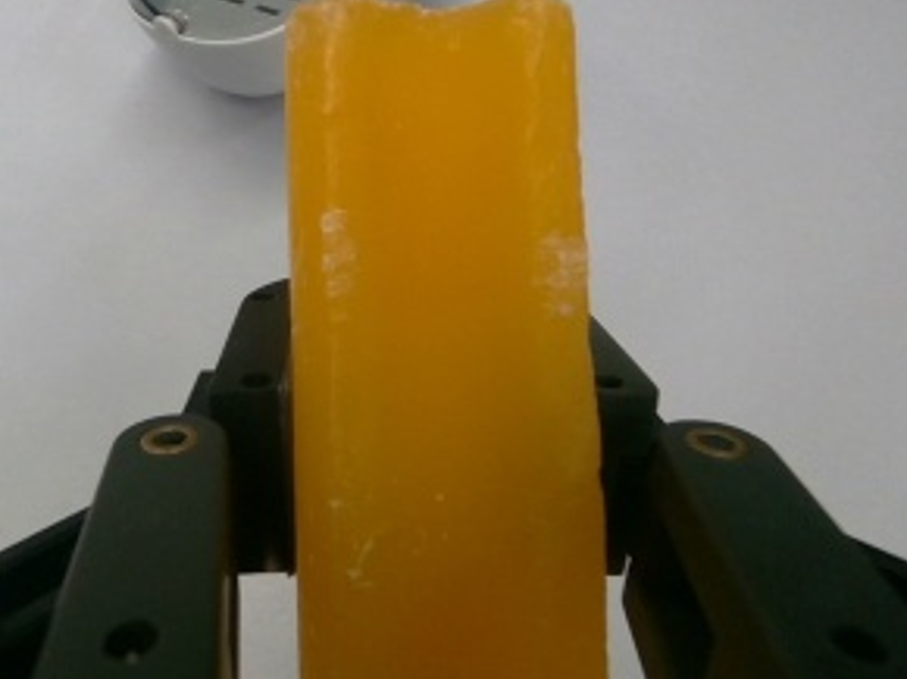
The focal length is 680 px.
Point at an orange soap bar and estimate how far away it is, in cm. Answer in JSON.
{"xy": [448, 499], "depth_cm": 7.5}
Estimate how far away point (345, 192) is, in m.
0.078
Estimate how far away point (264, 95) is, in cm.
26.4
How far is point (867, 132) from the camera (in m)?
0.253
